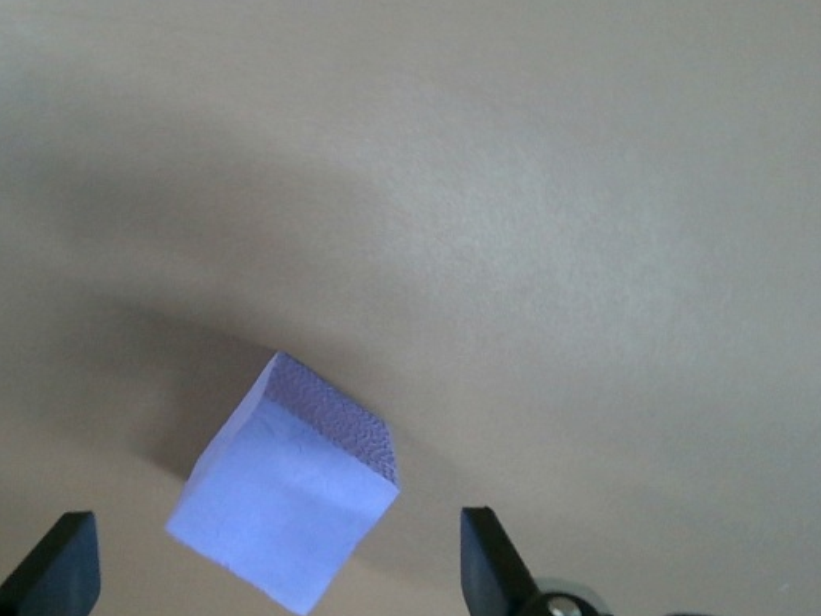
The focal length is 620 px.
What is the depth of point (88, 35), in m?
0.24
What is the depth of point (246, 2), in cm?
24.1
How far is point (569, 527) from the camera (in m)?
0.27
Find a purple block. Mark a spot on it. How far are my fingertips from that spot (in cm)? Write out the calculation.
Where the fingertips would meet: at (280, 516), depth ≈ 16.4 cm
Purple block: at (294, 479), depth ≈ 21.2 cm
Ahead = object depth - fingertip depth = 21.2 - 16.4 = 4.8 cm
Right of the fingertips ≈ 0.2 cm
Down from the fingertips ≈ 0.5 cm
Straight-line distance = √(ahead² + right² + down²) = √(4.8² + 0.2² + 0.5²) = 4.8 cm
